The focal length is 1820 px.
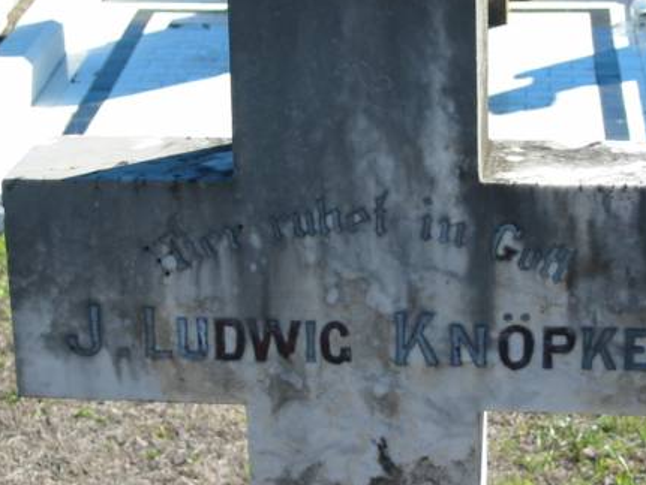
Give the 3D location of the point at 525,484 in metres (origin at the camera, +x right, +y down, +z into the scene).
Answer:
(0.57, 0.68, 5.11)

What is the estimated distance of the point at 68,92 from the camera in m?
9.02

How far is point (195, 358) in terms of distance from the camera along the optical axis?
3.44 m

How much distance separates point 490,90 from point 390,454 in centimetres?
546

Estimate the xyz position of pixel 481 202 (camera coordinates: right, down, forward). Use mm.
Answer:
(281, -70, 3209)

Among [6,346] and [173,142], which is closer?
[173,142]

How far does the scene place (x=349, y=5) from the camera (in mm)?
3119

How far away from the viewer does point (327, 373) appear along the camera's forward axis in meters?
3.40

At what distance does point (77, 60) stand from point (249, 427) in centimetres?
620

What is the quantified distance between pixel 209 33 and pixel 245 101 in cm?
677

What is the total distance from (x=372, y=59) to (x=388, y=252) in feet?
1.19

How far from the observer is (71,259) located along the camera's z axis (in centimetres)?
339

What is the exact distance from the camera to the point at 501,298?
3.26 meters

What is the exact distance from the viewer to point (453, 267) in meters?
3.26

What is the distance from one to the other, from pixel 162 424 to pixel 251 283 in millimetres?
2266

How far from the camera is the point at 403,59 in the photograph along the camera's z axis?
123 inches

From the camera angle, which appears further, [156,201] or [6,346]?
[6,346]

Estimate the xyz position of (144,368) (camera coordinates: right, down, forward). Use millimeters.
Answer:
(-339, 241, 3460)

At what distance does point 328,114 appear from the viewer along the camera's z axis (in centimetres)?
318

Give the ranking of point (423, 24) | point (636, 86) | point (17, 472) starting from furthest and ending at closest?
point (636, 86), point (17, 472), point (423, 24)

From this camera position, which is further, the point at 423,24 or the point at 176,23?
the point at 176,23

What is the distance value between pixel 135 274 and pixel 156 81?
5872 mm

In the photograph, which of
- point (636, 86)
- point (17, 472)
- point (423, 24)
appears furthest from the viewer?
point (636, 86)
